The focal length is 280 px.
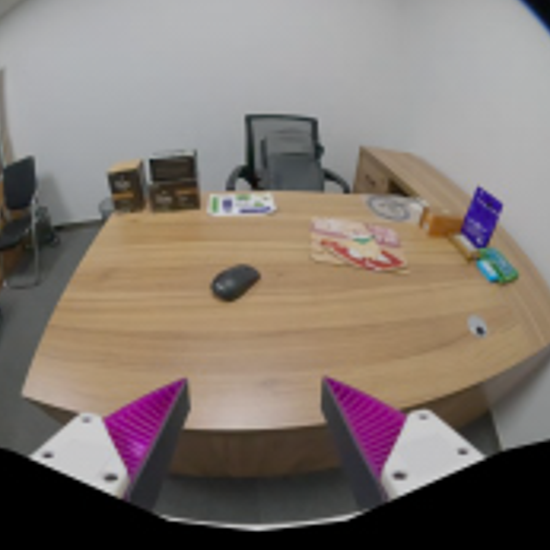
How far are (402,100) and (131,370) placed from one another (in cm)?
225.6

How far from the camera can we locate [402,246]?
2.364 feet

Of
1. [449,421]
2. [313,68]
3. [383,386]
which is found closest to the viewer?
[383,386]

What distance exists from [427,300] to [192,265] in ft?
1.77

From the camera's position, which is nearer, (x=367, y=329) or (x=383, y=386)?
(x=383, y=386)

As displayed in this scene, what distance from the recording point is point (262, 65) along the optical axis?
4.708 feet

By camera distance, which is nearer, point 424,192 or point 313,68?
point 424,192

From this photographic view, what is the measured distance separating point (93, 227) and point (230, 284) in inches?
81.98

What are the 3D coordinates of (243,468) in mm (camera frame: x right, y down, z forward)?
(-85, 577, 677)

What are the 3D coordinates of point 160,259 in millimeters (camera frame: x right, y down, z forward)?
(-264, -38, 607)

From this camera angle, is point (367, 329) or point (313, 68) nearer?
point (367, 329)

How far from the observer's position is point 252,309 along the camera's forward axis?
51.4cm

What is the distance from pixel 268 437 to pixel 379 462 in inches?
13.87

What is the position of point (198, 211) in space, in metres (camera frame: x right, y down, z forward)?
(-0.221, -0.187, 0.779)

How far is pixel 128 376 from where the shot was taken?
38.0cm

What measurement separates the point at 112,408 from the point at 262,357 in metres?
0.26

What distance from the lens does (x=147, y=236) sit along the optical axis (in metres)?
0.67

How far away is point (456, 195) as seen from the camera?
1.12 metres

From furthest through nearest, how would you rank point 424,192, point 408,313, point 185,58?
point 185,58 → point 424,192 → point 408,313

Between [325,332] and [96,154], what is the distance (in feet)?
6.89

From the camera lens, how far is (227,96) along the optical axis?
5.132 ft

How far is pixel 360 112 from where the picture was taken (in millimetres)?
1695

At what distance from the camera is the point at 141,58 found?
49.19 inches
